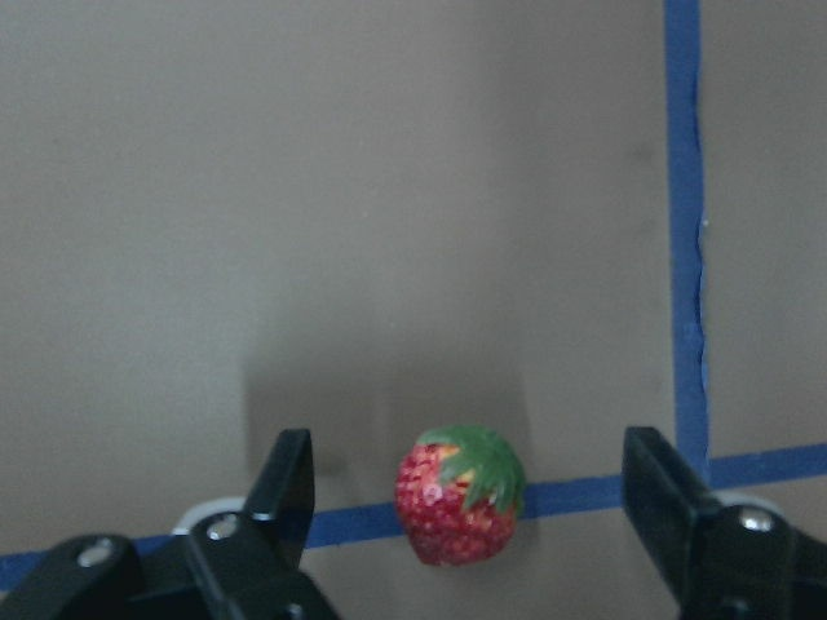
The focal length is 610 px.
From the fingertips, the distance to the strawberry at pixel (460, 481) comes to 2cm.
